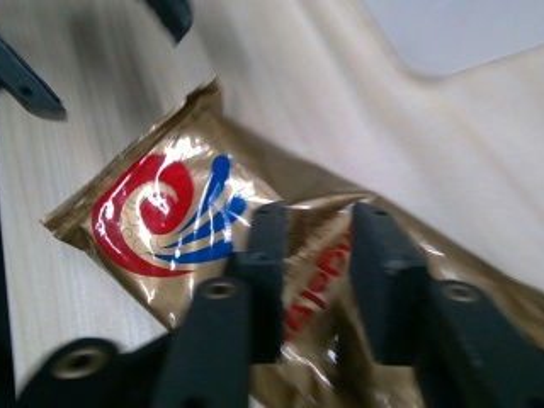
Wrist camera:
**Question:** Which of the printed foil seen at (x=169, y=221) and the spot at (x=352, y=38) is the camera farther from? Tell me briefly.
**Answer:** I think the spot at (x=352, y=38).

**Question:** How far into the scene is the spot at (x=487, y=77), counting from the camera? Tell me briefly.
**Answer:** The camera is 18cm from the spot at (x=487, y=77).

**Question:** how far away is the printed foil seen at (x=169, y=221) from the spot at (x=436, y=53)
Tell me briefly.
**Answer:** Close to 16cm.

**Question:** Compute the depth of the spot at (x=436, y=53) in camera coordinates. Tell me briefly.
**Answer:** It's about 19cm away.

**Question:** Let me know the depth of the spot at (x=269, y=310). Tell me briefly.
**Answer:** It's roughly 7cm from the lens.

